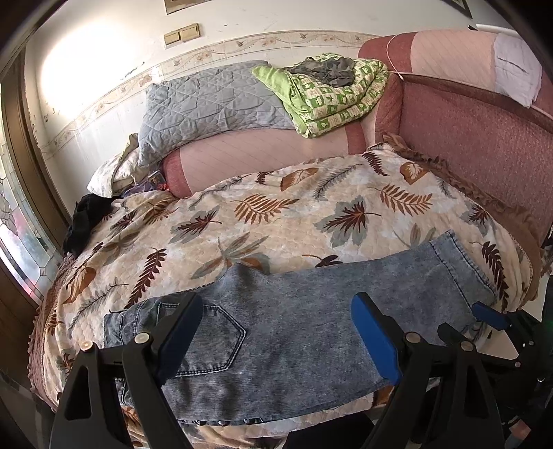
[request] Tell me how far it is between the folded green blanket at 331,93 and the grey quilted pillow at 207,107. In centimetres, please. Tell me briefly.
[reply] 41.9 cm or so.
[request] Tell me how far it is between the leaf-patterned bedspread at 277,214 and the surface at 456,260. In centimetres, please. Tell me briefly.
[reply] 39.3 cm or so.
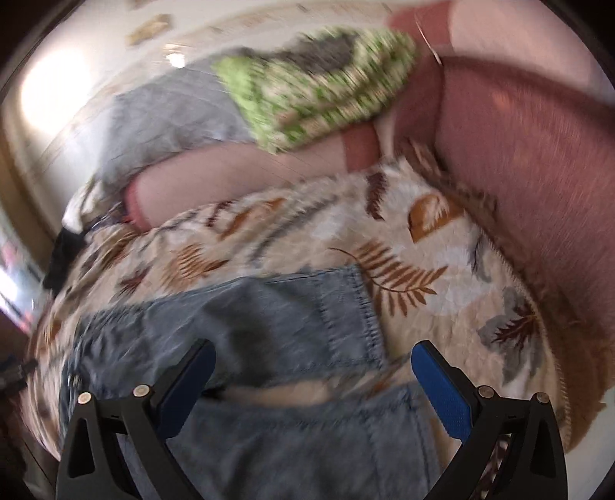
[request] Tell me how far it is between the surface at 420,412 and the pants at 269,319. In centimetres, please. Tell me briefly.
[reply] 21.8 cm or so.
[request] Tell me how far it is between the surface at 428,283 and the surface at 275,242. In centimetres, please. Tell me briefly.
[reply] 27.2 cm or so.
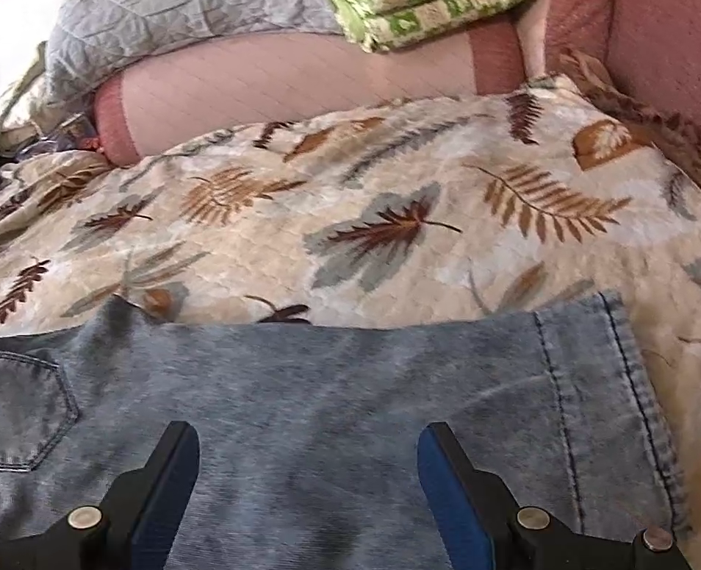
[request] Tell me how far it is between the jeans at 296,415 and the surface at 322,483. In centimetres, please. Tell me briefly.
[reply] 4.9 cm or so.
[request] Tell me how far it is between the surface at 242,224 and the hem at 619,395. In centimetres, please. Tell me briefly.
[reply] 39.3 cm or so.
